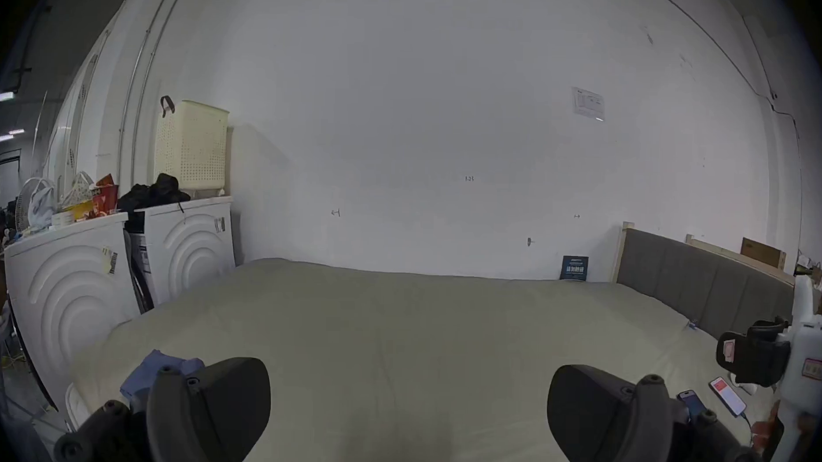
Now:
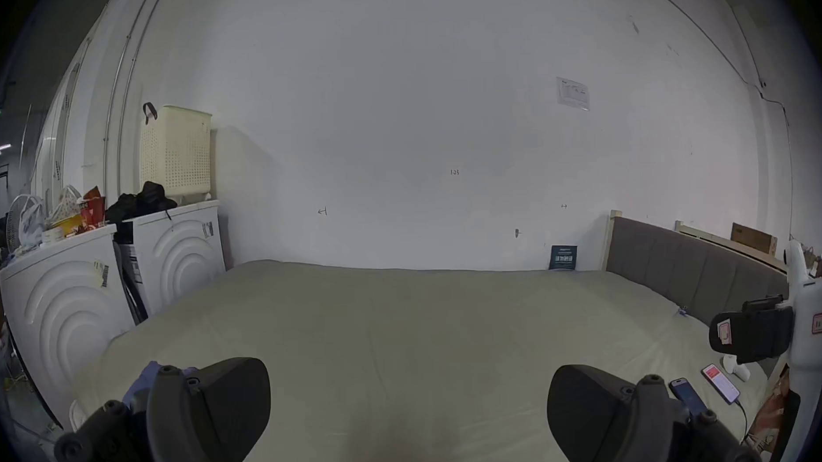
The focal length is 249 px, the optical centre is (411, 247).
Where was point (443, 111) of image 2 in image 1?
[458, 118]
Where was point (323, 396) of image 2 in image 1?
[327, 395]
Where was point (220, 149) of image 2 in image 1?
[235, 146]
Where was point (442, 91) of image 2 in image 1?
[458, 97]
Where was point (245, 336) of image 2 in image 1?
[251, 332]
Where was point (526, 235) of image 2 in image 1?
[538, 244]
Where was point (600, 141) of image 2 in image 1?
[613, 151]
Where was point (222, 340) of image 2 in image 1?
[227, 334]
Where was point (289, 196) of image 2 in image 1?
[302, 195]
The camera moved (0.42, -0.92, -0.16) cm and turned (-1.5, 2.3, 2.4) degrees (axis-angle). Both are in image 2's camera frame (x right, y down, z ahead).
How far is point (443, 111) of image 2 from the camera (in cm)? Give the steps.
In image 1: (458, 118)
Lens distortion: too large to triangulate
Depth ≈ 106.3 cm
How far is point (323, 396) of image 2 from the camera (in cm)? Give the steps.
In image 1: (327, 395)
Lens distortion: too large to triangulate
Depth ≈ 41.2 cm
